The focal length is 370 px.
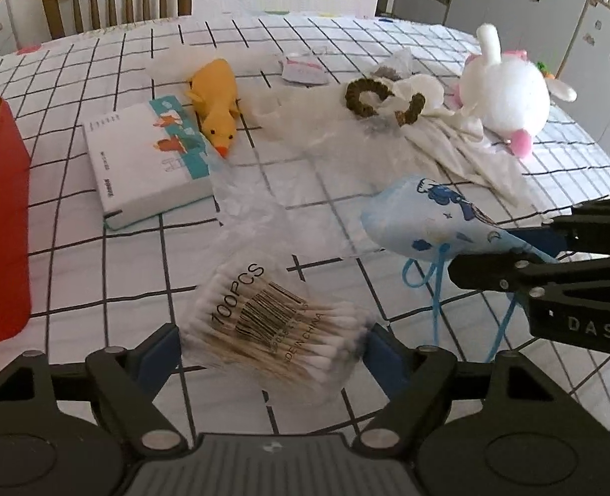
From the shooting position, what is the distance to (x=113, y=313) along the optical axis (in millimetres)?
185

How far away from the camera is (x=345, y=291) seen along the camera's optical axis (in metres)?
0.22

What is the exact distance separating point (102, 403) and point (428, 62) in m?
0.53

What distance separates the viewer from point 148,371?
0.347 ft

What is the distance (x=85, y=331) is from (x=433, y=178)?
26.3cm

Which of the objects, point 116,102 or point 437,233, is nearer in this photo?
point 437,233

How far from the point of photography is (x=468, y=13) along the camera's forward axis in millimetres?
2013

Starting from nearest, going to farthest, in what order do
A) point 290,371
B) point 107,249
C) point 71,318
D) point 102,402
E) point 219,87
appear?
1. point 102,402
2. point 290,371
3. point 71,318
4. point 107,249
5. point 219,87

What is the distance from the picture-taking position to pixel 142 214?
220mm

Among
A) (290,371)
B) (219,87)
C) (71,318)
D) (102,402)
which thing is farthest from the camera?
(219,87)

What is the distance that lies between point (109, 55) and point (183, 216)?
297 millimetres

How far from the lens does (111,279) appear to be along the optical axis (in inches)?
7.78

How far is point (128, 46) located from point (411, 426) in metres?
0.49

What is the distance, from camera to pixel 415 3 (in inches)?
95.14

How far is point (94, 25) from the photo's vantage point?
32.90 inches

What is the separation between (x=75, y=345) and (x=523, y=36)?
2504mm

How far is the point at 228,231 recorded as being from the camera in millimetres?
232

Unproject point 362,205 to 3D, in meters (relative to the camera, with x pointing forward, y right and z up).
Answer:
(0.263, 0.041, 0.030)

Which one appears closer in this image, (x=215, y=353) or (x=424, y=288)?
(x=215, y=353)

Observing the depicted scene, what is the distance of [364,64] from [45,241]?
39.1 cm

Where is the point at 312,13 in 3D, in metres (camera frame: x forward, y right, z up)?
(0.510, 0.019, 0.370)

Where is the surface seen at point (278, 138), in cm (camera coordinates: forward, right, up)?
(29.7, -2.1, 8.9)

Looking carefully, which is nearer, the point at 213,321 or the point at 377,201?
the point at 213,321
